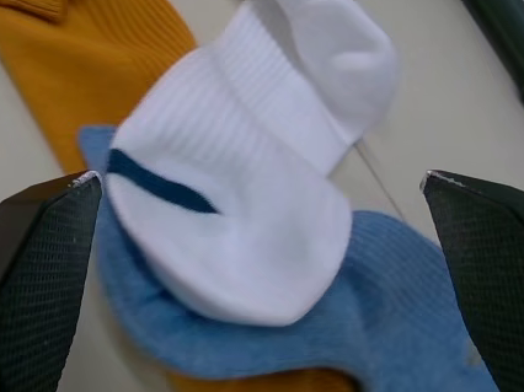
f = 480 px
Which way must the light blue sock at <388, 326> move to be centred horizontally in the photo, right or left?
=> Left
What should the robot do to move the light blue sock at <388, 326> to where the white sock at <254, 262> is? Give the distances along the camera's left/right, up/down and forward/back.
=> Left by 1.9 inches, then up by 1.1 inches, then back by 1.0 inches
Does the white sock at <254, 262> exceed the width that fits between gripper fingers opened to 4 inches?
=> No
